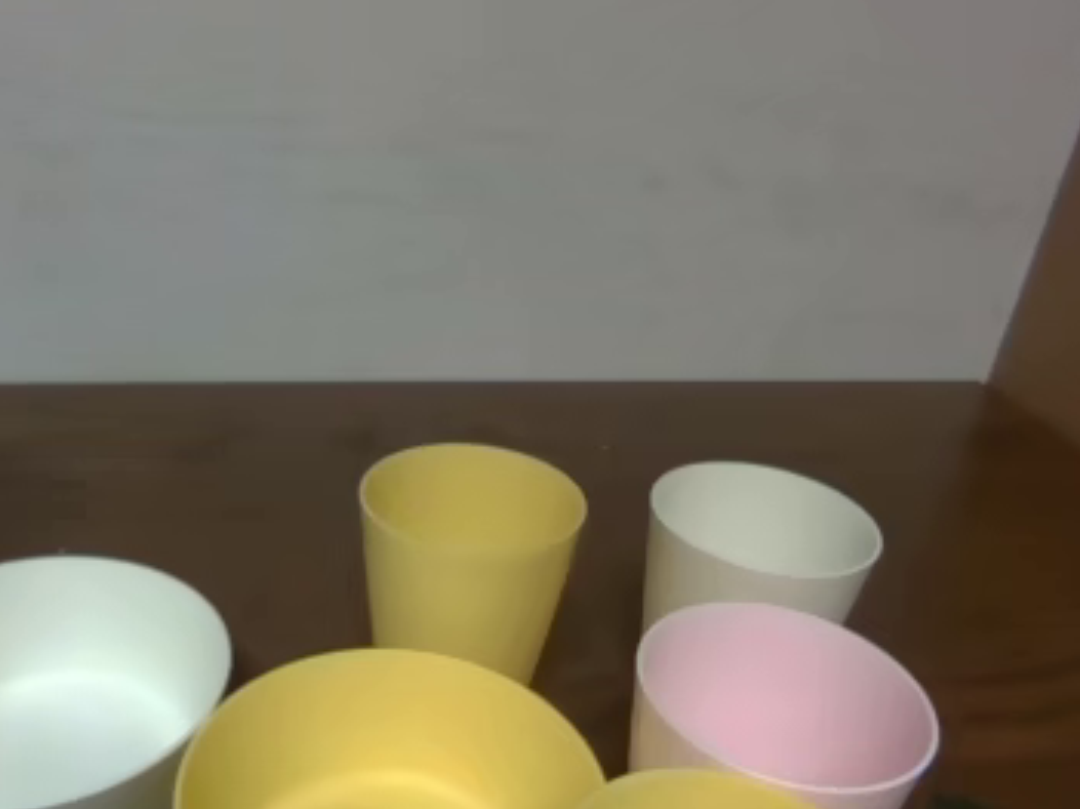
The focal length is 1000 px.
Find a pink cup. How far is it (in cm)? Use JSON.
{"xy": [780, 702], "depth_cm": 30.6}
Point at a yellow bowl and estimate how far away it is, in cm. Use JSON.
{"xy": [383, 782], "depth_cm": 33.3}
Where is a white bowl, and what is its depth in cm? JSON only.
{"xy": [29, 687], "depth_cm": 35.6}
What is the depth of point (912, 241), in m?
0.650
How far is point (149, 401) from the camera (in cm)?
58.8
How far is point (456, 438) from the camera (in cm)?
57.5
